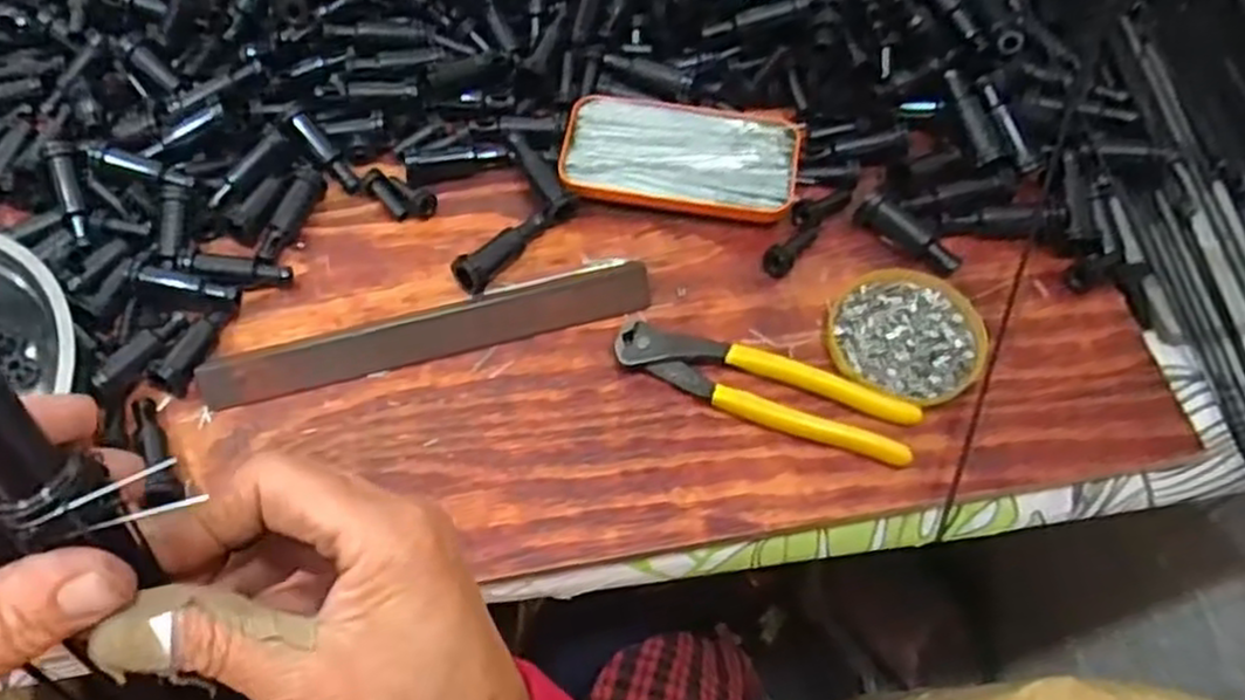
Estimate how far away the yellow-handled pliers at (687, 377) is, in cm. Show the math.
Edges: (613, 348), (907, 446)
Actual size across the view ≈ 17.4 cm
Size in pixels = √((907 − 613)² + (446 − 348)²) = 310 px
Focal length ≈ 870 px
Distance from the camera = focal length × actual size ÷ size in pixels = 870 × 17.4 ÷ 310 = 48.8 cm
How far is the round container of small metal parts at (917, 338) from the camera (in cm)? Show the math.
Edges: (824, 338), (988, 338)
Actual size across the view ≈ 9.3 cm
Size in pixels = 988 − 824 = 164 px
Distance from the camera = focal length × actual size ÷ size in pixels = 870 × 9.3 ÷ 164 = 49.3 cm
